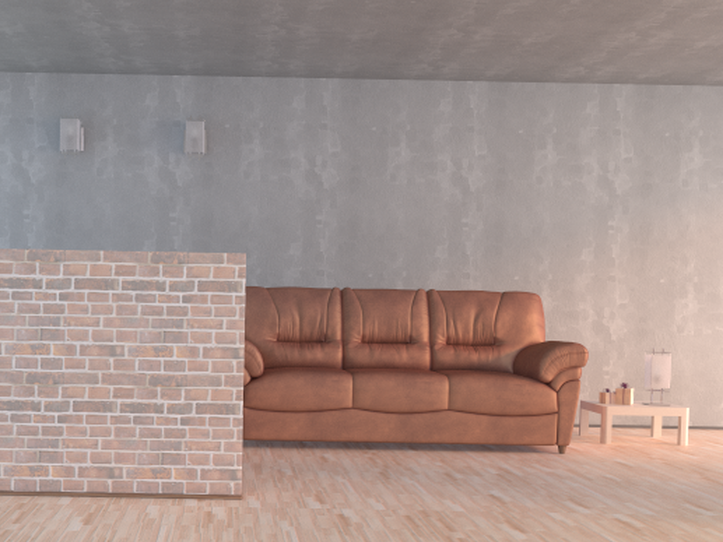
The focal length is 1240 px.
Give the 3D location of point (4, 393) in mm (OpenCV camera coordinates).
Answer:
(-1518, 518, 5151)

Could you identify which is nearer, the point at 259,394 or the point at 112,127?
the point at 259,394

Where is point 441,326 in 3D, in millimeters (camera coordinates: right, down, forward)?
(503, 356, 8007)

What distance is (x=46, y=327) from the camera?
17.0 ft

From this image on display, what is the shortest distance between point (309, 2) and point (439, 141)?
2.51 meters

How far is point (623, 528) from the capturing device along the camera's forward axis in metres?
4.87

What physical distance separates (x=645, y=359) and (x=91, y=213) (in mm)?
3939

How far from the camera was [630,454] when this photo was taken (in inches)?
293

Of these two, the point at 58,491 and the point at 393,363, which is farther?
the point at 393,363

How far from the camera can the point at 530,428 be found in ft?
24.1

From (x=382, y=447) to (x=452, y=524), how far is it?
2.60 metres

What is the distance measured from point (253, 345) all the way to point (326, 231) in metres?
1.97

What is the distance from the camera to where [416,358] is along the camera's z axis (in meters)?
7.87

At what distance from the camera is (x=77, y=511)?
4.79 m

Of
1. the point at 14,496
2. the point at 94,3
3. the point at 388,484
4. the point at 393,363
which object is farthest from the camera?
the point at 393,363

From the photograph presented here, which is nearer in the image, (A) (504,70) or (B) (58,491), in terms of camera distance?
(B) (58,491)

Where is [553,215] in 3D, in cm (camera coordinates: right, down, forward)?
(136, -39, 918)

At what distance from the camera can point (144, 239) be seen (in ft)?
29.0

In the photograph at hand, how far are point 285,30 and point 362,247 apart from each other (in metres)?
2.05

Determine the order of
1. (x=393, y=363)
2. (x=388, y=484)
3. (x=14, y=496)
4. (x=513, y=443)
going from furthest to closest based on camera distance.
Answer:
1. (x=393, y=363)
2. (x=513, y=443)
3. (x=388, y=484)
4. (x=14, y=496)

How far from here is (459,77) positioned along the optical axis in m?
8.99

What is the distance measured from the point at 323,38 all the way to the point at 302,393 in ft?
7.18

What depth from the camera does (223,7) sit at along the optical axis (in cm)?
690
